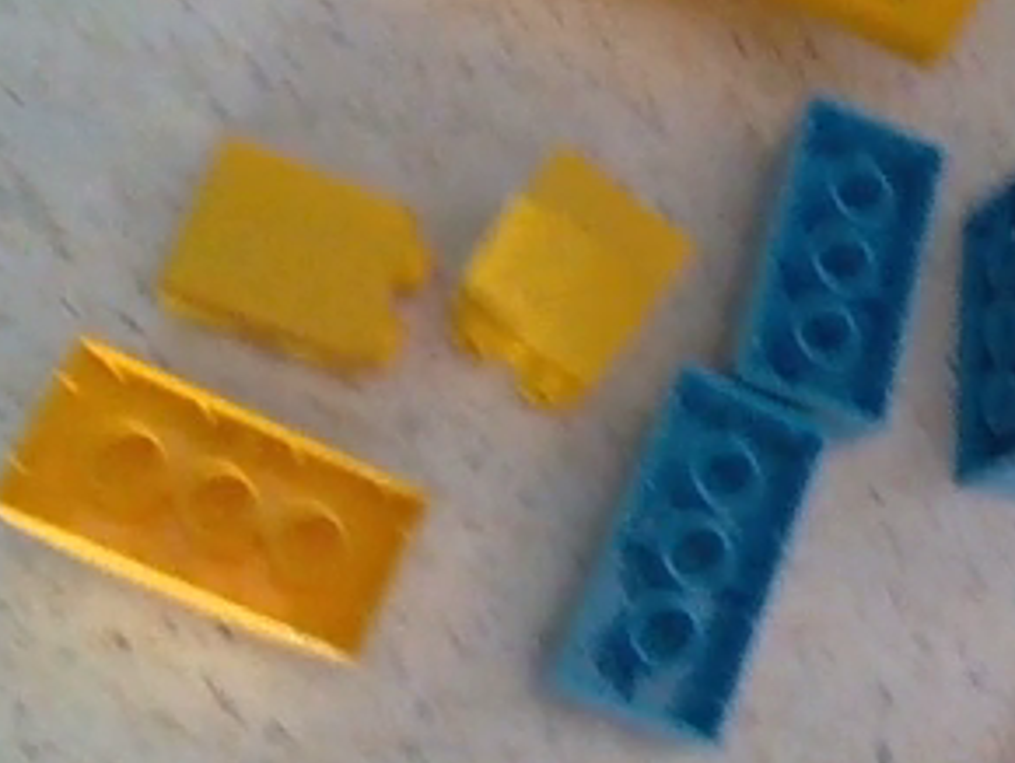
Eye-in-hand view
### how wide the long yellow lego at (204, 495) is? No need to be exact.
0.03 metres

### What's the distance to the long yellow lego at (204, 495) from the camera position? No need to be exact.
0.22 metres

